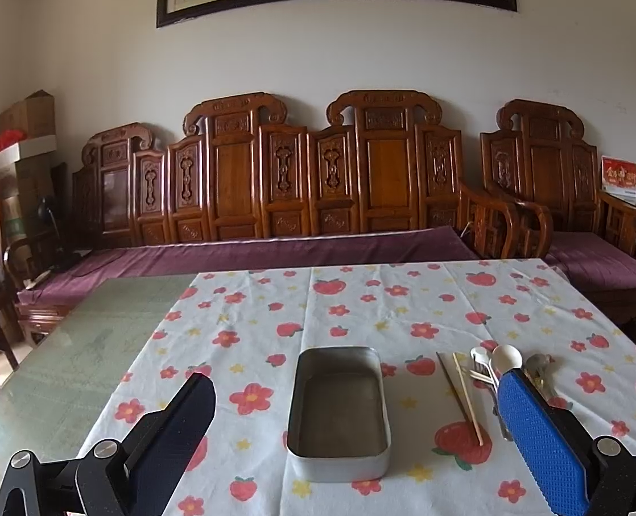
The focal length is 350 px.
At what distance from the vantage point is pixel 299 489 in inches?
13.81

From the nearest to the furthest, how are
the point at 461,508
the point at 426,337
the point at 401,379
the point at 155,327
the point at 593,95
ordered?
the point at 461,508 → the point at 401,379 → the point at 426,337 → the point at 155,327 → the point at 593,95

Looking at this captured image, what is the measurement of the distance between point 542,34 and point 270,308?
1839mm

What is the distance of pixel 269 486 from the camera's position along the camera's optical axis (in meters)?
0.357

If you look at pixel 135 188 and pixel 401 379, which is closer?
pixel 401 379

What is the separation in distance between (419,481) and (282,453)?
0.591 feet

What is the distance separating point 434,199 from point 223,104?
3.558 ft

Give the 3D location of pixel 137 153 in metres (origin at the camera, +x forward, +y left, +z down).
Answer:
(1.610, 0.958, -0.551)

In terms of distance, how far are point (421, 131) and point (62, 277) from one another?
71.41 inches

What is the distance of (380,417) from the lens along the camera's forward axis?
0.448 metres

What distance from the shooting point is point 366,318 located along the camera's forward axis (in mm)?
699

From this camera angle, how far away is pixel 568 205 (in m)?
1.417

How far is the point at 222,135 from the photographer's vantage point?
1.556 meters

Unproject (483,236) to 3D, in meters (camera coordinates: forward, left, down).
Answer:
(1.204, -0.617, -0.088)

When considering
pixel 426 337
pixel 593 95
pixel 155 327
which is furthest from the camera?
pixel 593 95

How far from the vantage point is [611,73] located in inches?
48.70

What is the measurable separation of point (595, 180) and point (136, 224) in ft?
7.951

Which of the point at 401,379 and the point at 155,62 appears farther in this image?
the point at 155,62

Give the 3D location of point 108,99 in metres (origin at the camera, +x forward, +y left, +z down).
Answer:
(1.555, 1.187, -0.889)

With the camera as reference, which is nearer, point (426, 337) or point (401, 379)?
point (401, 379)

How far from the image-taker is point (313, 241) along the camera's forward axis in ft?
4.869

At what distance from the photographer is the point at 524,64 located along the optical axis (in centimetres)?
132.7

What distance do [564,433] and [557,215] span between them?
1792 millimetres
